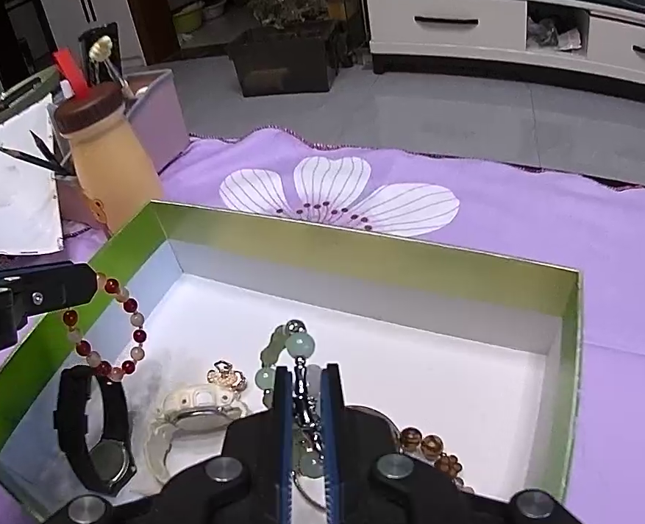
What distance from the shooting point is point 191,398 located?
0.217 metres

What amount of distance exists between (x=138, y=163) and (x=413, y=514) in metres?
0.363

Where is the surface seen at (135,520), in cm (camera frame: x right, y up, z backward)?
(-3.2, -4.5, -6.4)

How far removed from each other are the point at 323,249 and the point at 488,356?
0.390ft

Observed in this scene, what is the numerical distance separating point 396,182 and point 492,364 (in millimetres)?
203

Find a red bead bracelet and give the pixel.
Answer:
[110,335]

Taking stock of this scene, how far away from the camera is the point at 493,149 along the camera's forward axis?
4.148 feet

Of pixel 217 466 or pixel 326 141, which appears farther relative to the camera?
pixel 326 141

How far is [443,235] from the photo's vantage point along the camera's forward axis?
1.133 feet

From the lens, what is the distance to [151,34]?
233.1 cm

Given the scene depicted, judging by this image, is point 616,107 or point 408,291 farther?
point 616,107

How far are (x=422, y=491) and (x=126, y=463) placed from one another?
0.724 ft

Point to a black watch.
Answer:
[95, 434]

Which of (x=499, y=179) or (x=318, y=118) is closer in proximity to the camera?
(x=499, y=179)

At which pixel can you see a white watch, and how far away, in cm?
(195, 412), 21.9 cm

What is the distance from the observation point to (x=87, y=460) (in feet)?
0.655

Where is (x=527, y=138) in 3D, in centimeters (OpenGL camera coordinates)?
(64.8, 38.8, -128.8)

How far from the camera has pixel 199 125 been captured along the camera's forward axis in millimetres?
1651

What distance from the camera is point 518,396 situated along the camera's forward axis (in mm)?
234

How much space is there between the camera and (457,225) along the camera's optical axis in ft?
1.156
